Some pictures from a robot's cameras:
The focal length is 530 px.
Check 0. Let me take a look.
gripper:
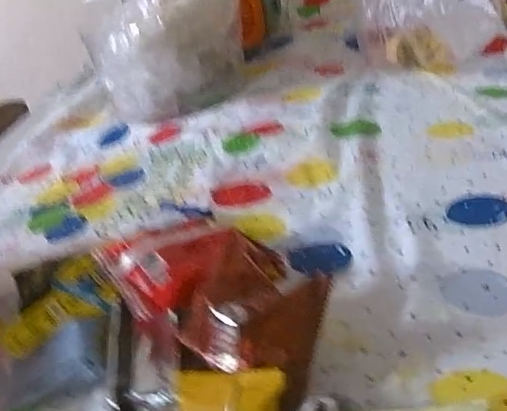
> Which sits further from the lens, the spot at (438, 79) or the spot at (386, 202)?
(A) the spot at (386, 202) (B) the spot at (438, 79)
(B) the spot at (438, 79)
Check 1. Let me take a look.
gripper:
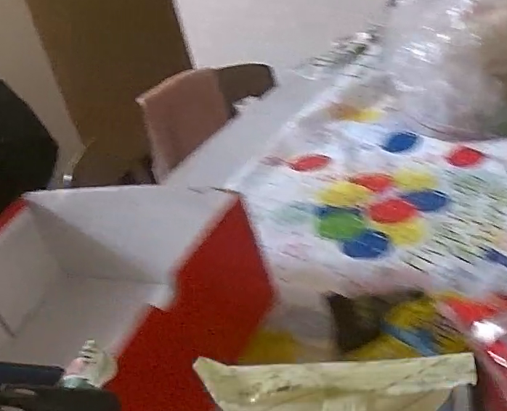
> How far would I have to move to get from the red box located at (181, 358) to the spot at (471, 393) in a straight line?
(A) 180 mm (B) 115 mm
(A) 180 mm
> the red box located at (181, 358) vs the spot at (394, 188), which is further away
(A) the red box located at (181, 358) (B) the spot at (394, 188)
(B) the spot at (394, 188)
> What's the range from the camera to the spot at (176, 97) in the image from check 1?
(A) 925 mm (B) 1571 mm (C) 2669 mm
(A) 925 mm
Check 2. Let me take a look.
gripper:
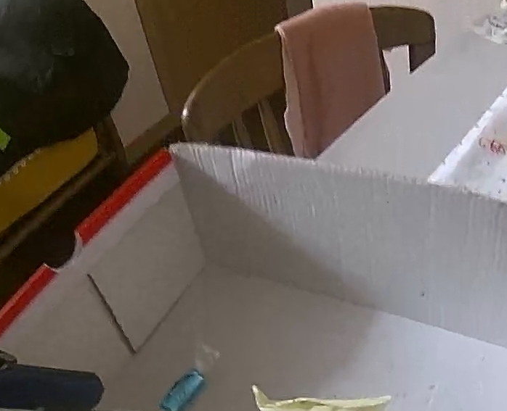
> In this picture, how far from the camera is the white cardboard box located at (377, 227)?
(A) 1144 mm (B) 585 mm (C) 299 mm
(C) 299 mm
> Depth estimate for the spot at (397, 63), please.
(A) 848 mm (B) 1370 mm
(A) 848 mm
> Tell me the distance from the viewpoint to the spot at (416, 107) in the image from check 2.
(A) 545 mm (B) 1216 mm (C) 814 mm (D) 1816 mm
(A) 545 mm
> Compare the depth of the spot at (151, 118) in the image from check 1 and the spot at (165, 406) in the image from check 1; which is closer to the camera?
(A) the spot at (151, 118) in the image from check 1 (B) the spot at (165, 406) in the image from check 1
(B) the spot at (165, 406) in the image from check 1
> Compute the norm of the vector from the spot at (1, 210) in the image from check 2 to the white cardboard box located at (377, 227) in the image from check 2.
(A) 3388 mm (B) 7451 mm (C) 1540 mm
(C) 1540 mm
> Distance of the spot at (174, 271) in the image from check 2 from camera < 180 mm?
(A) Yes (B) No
(B) No
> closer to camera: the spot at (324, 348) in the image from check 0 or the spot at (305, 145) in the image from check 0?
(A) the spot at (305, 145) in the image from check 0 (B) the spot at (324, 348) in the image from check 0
(B) the spot at (324, 348) in the image from check 0
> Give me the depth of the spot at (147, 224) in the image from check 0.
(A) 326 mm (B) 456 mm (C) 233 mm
(B) 456 mm
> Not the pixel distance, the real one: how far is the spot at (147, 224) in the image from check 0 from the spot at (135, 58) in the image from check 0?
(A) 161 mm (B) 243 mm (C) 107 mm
(B) 243 mm
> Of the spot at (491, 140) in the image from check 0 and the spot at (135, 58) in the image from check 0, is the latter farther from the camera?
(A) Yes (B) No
(A) Yes
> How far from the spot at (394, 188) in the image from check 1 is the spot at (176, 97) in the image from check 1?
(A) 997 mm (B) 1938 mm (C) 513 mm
(C) 513 mm
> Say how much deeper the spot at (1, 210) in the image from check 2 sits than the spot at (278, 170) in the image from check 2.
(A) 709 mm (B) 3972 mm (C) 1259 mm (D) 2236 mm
(C) 1259 mm
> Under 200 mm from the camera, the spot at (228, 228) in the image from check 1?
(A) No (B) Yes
(A) No
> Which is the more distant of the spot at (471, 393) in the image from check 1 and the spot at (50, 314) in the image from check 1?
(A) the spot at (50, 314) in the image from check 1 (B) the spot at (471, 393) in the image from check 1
(A) the spot at (50, 314) in the image from check 1
